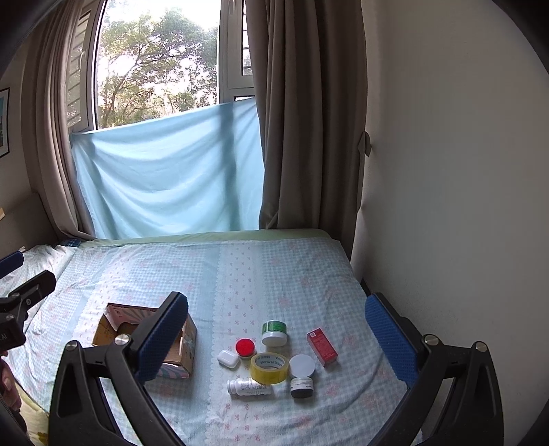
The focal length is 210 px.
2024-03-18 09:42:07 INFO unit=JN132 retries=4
Estimate how far from the lens the point at <273, 326> is. (Unit: millimeters) Just the number.
498
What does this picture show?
It shows a gripper held over a bed with a handful of small items on it, in front of a curtained window.
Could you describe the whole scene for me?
A gripper with dark arms and blue pads reaches over a bed covered with a pale blue patterned sheet, where an open box, a roll of yellow tape, some jars and a small red box are laid out. Behind the bed is a tall window with grey-brown curtains and a light blue cloth hung across its lower part. Trees show through the glass, and a plain pale wall fills the right side.
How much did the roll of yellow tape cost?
The photo can't tell me that.
depth of the bed near <240, 274>
(Unit: millimeters) Just the number.
734
Determine whether the wall near <446, 206> or the blue cloth near <165, 178> is closer to the camera.
wall
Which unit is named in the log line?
JN132
